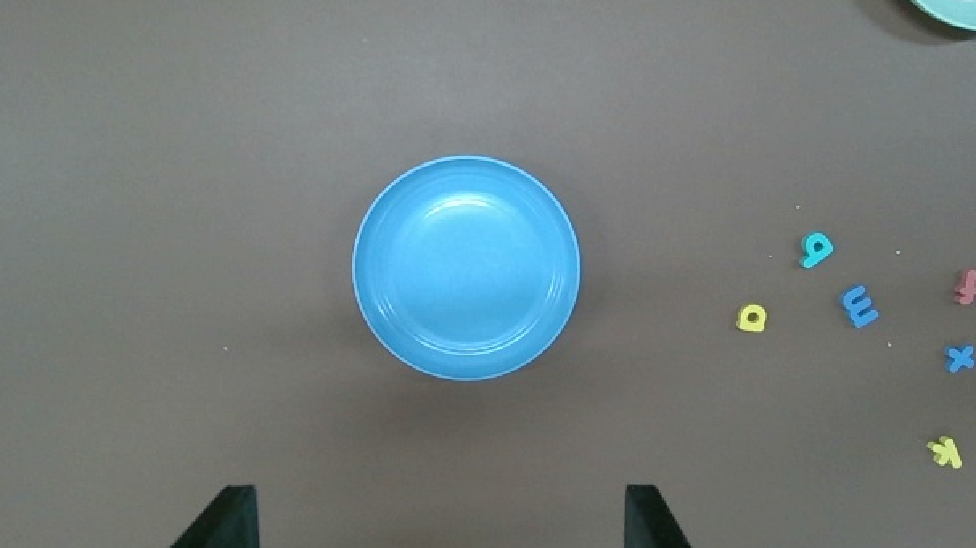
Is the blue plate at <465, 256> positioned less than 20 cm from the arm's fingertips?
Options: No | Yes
No
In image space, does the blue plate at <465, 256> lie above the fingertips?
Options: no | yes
yes
